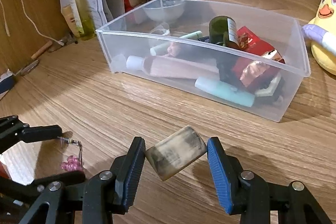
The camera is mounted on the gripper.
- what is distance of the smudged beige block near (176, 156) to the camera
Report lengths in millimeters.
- Roughly 114 mm from the viewpoint.
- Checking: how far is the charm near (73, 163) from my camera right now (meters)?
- Its depth is about 0.160 m.
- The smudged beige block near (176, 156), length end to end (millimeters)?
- 40 mm end to end.
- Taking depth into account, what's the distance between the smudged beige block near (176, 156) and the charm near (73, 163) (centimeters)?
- Roughly 12.6 cm.
